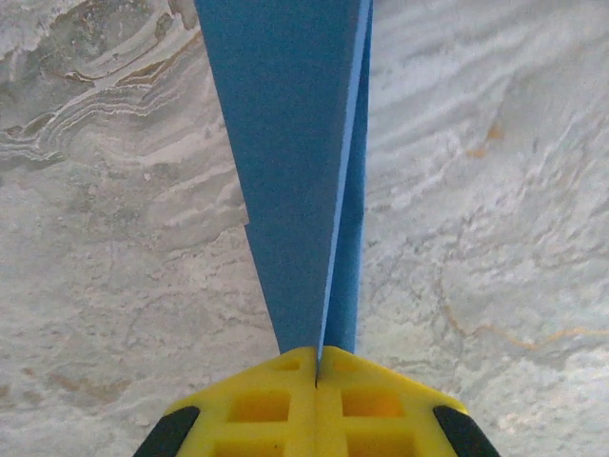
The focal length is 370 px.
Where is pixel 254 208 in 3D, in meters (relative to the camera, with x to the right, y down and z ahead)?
(-0.018, -0.007, 0.125)

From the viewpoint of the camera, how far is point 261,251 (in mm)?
123

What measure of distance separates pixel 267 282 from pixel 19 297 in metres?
0.104

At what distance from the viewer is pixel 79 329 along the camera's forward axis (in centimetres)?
13.7

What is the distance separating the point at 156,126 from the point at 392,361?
114 mm

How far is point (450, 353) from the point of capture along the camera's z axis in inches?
4.22

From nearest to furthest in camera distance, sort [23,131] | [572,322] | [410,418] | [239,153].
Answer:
[410,418] → [572,322] → [239,153] → [23,131]

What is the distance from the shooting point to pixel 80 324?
5.42 inches

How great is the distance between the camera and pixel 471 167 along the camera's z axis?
10.9cm

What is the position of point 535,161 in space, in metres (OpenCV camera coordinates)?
(0.064, -0.019, 0.105)

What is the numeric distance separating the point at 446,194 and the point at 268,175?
5.7cm

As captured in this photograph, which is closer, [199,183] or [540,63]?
[540,63]

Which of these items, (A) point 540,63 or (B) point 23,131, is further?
(B) point 23,131

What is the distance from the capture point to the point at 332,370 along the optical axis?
7.7cm

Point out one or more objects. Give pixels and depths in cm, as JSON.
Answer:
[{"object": "blue paper", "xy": [286, 143], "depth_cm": 12.5}, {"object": "marble table", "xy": [495, 190], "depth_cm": 10.7}]

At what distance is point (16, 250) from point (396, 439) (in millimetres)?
159

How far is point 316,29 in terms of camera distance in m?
0.124

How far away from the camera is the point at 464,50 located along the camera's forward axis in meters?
0.112
